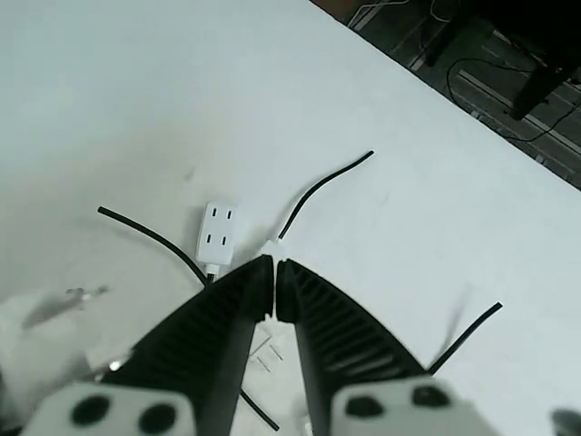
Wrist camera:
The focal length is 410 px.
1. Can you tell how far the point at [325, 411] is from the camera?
Roughly 80 millimetres.
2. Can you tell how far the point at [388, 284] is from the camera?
Roughly 346 millimetres.
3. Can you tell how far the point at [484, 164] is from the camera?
Roughly 401 millimetres.
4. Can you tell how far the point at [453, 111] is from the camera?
Roughly 421 millimetres.
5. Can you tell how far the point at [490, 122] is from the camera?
Roughly 1380 millimetres.
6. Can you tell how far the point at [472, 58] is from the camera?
Roughly 1479 millimetres.
